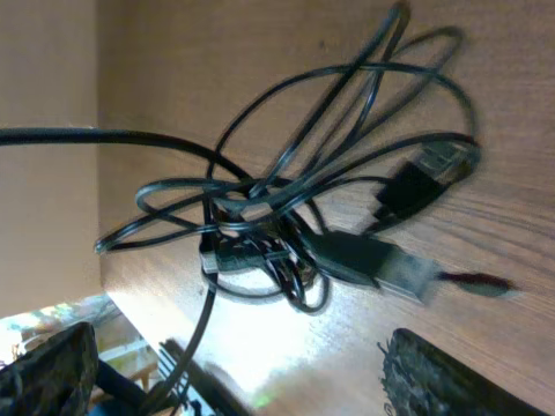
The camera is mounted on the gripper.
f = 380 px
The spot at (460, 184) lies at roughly 276 millimeters from the camera.
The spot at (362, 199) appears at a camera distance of 335 millimeters.
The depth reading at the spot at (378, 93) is 315 millimeters.
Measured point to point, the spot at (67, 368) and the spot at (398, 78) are 298 millimeters apart.
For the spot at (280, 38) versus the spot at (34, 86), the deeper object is the spot at (34, 86).
